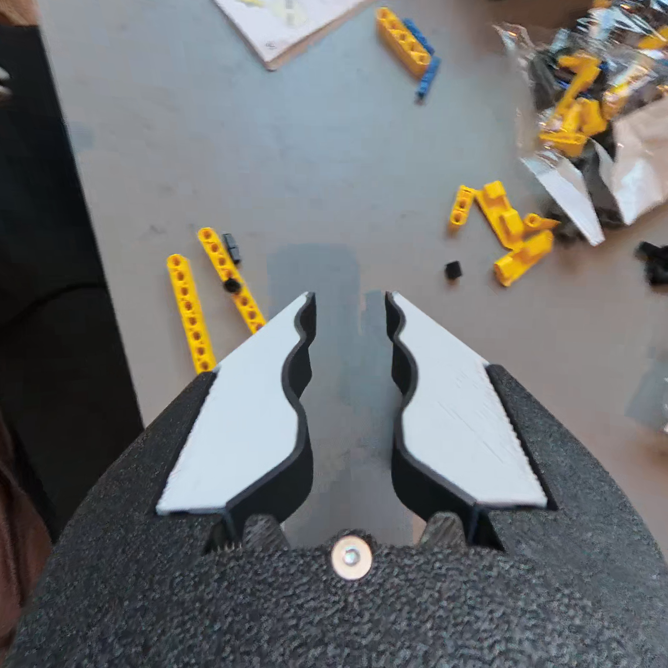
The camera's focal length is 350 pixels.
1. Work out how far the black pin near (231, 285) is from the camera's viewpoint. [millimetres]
181 millimetres
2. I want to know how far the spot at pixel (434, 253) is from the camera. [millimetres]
192 millimetres
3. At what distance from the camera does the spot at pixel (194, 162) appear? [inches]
7.8 inches
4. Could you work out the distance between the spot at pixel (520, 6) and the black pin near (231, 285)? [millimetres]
232 millimetres
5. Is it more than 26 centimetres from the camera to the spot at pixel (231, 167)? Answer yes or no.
no
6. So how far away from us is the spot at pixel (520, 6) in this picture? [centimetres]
19.8 centimetres
